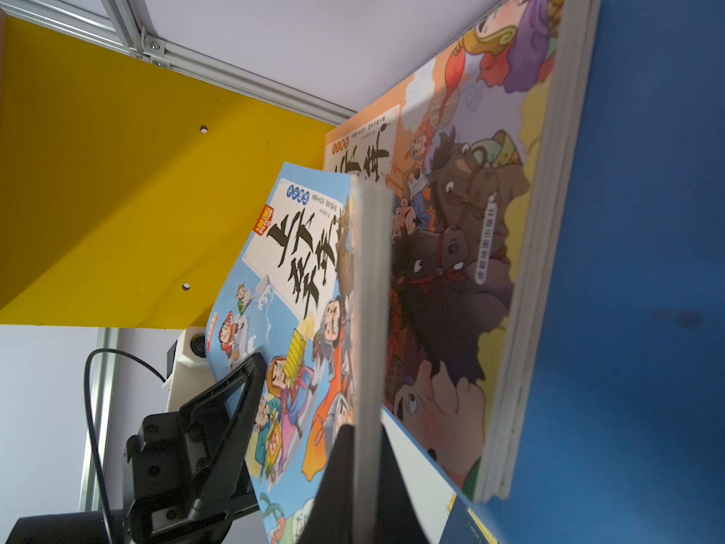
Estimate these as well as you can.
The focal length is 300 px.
Please report the distance between the lens and the orange cover at 453,236. I need it in cm.
13.1 cm
Please report the distance between the lens and the blue shelf floor at 675,282. I need it in cm.
8.1 cm
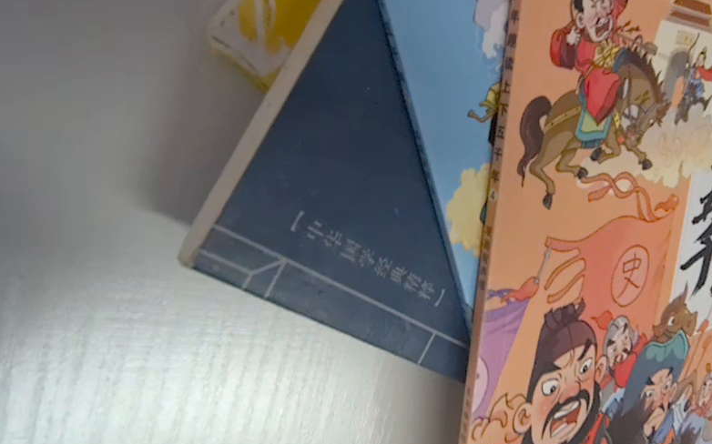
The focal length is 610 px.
Please report the distance between the lens and the navy book at 338,221. I need it in cm.
14.8 cm
Please report the distance between the lens and the spot at pixel 2,115. I need it in cm.
13.2 cm
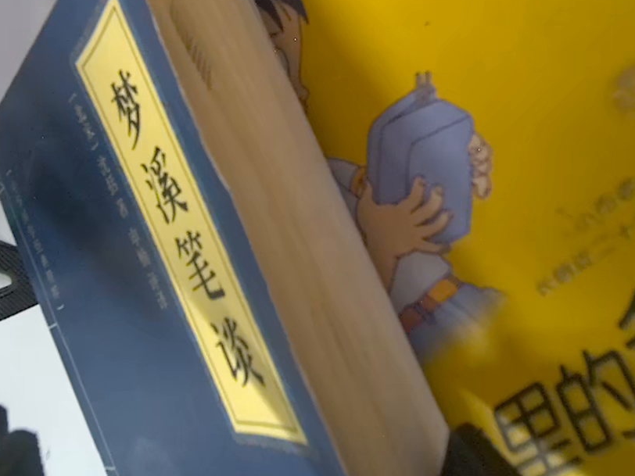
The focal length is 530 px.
Please report the distance between the lens and the spot at pixel 586,186. I need it in cm.
9.8 cm
Please report the distance between the lens and the yellow book at 623,41. I need it in cm.
8.9 cm
